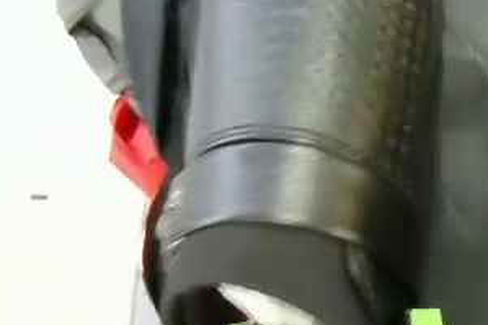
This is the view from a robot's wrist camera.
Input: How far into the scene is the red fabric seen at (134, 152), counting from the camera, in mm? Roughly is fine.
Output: 810 mm from the camera.
